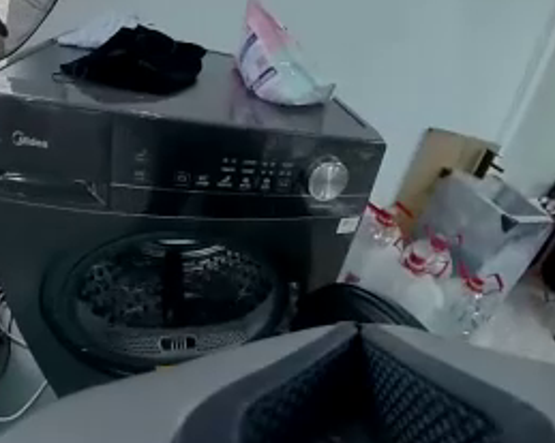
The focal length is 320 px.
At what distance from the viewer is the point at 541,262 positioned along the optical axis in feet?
6.570

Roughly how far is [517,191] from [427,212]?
1.790 ft

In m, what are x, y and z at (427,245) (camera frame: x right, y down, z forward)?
(0.645, 0.116, 1.311)

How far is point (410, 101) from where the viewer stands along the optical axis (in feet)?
4.165

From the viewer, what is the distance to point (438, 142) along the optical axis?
4.648ft

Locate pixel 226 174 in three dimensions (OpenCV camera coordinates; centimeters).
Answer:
(-6.8, -6.1, 42.8)

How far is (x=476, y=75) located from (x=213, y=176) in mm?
1475

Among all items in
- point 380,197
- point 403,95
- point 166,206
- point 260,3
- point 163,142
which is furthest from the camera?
point 380,197

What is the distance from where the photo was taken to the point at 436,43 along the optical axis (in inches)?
44.18

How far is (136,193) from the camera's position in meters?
0.415

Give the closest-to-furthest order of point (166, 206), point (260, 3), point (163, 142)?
point (163, 142), point (166, 206), point (260, 3)

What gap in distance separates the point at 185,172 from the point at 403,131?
48.09 inches

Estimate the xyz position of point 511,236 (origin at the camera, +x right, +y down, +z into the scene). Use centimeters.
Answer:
(102.3, 9.6, 120.3)

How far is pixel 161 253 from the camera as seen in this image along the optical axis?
48.9 cm

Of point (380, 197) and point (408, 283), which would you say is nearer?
point (408, 283)

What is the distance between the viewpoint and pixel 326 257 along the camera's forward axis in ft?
1.932

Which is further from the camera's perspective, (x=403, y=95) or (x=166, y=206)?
(x=403, y=95)

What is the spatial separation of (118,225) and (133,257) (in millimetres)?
63

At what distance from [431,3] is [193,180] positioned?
48.22 inches

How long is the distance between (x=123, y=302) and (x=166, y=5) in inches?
34.22

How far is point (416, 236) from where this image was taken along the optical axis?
1.716m

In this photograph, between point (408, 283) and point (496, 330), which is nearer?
point (408, 283)

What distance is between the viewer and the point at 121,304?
21.34 inches
